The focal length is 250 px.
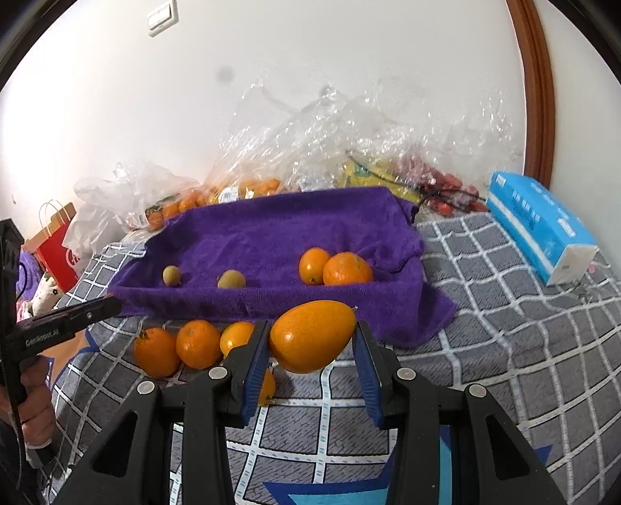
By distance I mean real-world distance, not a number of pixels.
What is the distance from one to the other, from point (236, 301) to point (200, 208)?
0.255 meters

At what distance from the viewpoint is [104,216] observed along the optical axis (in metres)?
0.487

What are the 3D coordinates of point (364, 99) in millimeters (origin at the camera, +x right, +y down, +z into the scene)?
(70, -204, 277)

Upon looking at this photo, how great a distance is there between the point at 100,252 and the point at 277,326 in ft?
1.753

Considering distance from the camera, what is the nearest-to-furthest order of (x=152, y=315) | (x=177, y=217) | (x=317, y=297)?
(x=317, y=297)
(x=152, y=315)
(x=177, y=217)

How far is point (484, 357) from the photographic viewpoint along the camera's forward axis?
0.120m

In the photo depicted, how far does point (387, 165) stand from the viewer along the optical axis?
342mm

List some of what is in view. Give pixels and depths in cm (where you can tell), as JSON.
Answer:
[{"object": "large egg-shaped orange fruit", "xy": [312, 336], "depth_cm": 10.0}, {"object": "blue tissue pack", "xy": [543, 228]}, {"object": "towel", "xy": [275, 236], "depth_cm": 32.0}, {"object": "red paper bag", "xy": [58, 248]}]

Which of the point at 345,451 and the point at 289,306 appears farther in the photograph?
the point at 289,306

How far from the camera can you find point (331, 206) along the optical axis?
344 mm

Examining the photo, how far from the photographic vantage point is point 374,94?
25.7cm

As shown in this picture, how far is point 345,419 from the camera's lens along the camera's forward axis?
0.411 feet

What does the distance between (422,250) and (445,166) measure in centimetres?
22.2

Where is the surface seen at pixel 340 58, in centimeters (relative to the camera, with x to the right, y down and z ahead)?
(5.5, -36.1, 35.1)

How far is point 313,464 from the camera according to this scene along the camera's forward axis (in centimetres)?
10.2

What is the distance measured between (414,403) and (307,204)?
317 millimetres

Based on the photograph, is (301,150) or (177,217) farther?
(301,150)

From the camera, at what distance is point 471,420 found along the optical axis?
0.154ft
